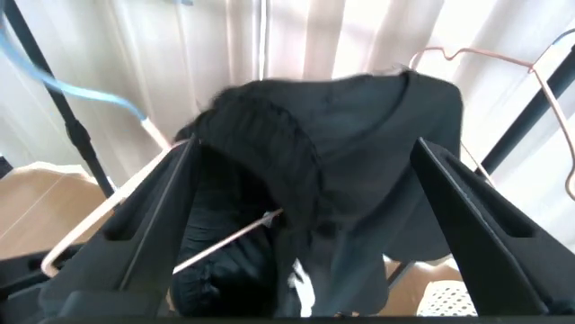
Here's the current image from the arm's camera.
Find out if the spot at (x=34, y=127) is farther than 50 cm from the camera Yes.
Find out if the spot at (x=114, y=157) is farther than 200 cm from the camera No.
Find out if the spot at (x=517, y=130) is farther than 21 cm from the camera Yes.
